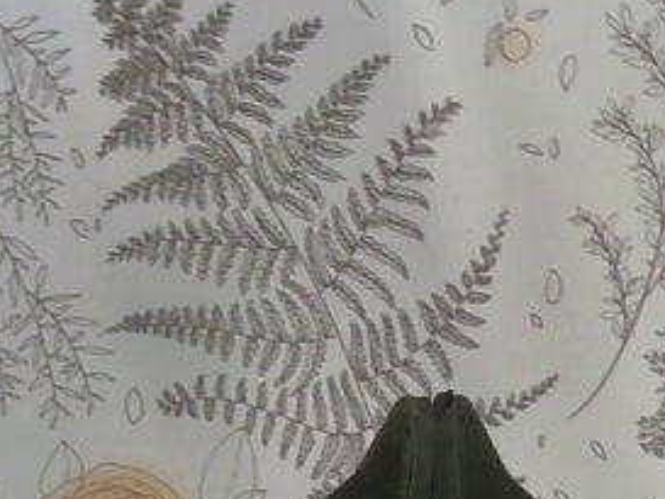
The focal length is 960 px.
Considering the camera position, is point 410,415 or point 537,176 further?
point 537,176

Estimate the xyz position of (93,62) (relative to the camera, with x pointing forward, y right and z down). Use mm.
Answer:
(236, -56, -44)

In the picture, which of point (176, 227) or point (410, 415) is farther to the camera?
point (176, 227)

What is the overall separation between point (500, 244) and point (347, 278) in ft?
0.126

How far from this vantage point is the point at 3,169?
0.794 ft

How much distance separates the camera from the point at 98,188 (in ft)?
0.787

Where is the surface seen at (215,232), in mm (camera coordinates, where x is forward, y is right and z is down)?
(238, -28, -4)

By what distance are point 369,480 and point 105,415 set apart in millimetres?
157

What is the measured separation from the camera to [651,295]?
0.228 m

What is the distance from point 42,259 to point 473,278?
10.6cm

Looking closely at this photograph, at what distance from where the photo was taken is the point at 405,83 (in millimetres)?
228

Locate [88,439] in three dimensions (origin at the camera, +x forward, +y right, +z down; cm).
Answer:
(24.9, -6.1, 4.8)

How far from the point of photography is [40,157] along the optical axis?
0.241 m

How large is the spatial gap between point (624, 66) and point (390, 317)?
0.082m

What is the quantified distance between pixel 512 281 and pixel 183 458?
95 millimetres

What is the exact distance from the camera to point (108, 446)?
0.249 meters

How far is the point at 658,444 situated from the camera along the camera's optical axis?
0.764 feet

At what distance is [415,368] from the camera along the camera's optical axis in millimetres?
237

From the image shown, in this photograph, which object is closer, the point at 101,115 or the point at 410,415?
the point at 410,415

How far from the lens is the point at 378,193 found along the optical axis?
232 mm

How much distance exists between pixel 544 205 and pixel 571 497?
0.247ft
